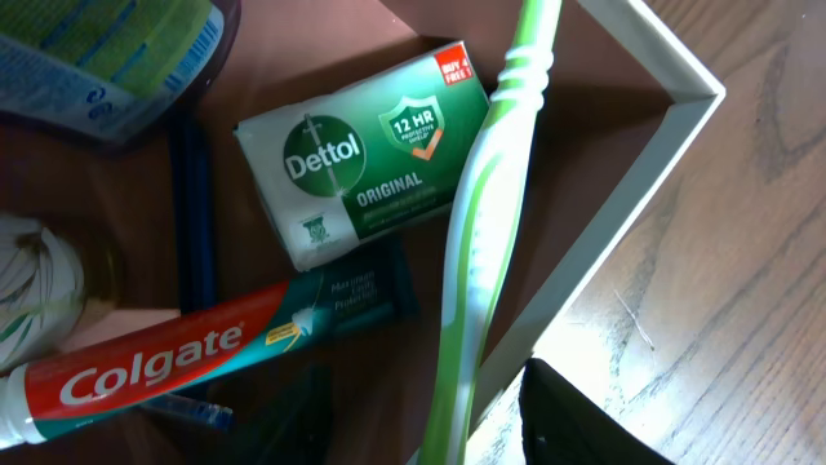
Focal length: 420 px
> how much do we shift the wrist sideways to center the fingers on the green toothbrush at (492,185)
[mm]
right by 16 millimeters
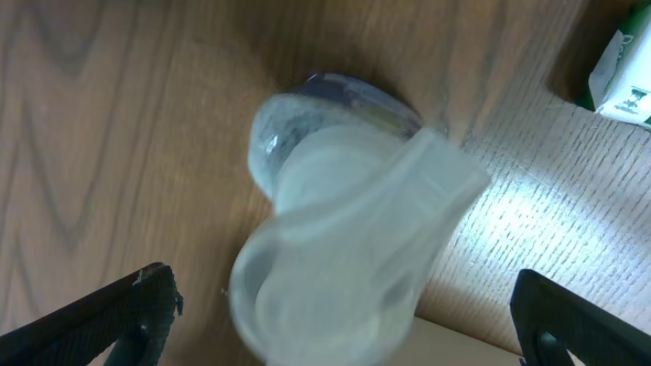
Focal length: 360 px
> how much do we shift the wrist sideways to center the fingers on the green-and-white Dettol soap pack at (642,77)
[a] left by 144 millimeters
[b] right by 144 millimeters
[b]
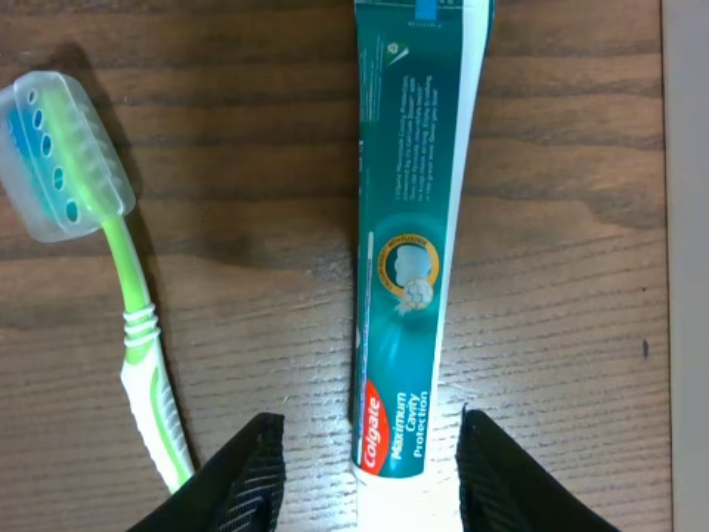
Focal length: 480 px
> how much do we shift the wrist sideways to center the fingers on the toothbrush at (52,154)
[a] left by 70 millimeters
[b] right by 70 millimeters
[a]
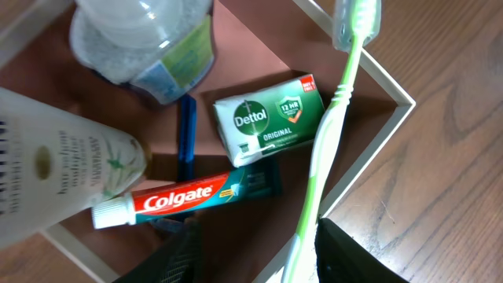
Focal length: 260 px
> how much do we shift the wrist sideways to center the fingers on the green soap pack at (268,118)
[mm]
right by 12 millimeters
